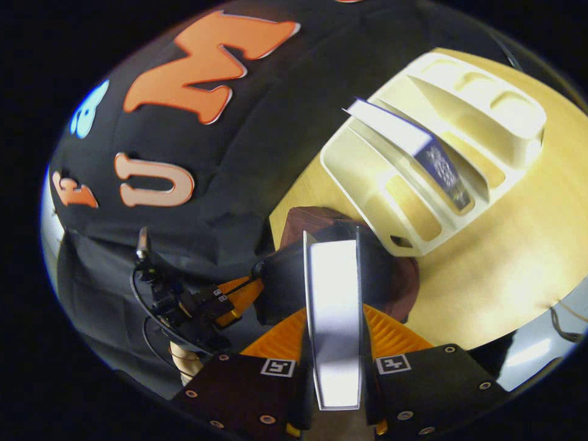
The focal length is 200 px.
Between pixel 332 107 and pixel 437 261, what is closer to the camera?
pixel 437 261

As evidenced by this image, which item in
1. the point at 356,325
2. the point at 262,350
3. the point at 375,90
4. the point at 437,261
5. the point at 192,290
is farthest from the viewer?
the point at 192,290

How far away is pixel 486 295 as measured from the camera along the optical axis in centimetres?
19.8

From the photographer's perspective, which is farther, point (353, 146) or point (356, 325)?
point (353, 146)

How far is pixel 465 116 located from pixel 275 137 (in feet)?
1.552

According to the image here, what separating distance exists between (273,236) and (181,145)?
0.550 metres

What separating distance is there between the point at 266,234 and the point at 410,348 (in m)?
0.832

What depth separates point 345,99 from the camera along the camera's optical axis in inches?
17.82

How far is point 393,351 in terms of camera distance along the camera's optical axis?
0.066 meters

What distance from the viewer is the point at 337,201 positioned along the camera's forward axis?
22.24 inches

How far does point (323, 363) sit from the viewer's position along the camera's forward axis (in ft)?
0.321

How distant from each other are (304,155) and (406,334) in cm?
63.4

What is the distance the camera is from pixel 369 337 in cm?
8.4

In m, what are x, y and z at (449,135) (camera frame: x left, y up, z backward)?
(-0.324, 0.218, -0.290)

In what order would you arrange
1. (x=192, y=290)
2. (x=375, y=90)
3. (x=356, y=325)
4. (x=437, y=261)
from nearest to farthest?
(x=356, y=325) → (x=437, y=261) → (x=375, y=90) → (x=192, y=290)

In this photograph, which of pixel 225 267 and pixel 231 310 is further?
pixel 225 267

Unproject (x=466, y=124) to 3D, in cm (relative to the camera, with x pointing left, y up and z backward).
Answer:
(-29.0, 20.2, -20.3)

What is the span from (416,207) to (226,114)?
50.3cm

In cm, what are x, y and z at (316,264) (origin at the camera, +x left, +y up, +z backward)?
(-1.4, -3.2, -12.3)

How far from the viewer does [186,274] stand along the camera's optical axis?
77.6 centimetres

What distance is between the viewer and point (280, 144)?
1.796 ft

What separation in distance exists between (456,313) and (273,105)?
2.202 feet

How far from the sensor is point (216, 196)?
2.049ft
